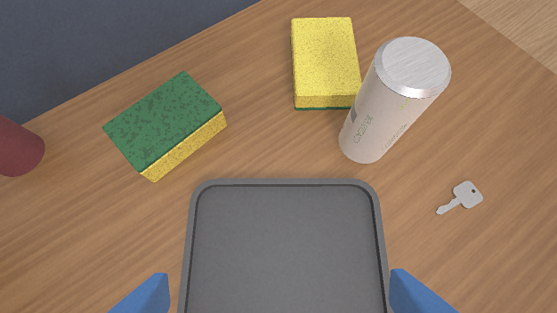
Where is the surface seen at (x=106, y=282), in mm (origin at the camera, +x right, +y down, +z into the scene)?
(-161, 118, 265)

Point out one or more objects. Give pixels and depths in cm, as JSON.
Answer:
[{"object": "can", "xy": [393, 96], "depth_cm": 19.4}, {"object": "key", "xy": [462, 197], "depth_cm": 29.2}, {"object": "tray", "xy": [285, 249], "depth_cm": 27.3}, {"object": "sponge", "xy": [165, 126], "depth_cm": 28.1}]

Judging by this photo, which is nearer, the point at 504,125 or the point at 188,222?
the point at 188,222

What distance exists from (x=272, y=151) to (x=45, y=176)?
0.802 ft

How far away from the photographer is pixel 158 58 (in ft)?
1.186

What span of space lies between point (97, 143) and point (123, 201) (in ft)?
0.256

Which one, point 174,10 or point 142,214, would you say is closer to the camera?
point 142,214

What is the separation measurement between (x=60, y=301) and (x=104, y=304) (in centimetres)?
4.0

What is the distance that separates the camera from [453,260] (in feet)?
0.895

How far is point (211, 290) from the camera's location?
0.852 ft

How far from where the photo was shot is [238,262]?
0.268 metres

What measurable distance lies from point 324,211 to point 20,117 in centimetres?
61.0

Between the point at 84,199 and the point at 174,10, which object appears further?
the point at 174,10

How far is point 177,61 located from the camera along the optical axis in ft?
1.179

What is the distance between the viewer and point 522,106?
1.105ft

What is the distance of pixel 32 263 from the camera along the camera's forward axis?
27.0cm

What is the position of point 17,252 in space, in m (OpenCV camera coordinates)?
(-0.253, 0.093, 0.274)

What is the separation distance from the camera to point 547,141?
320 millimetres
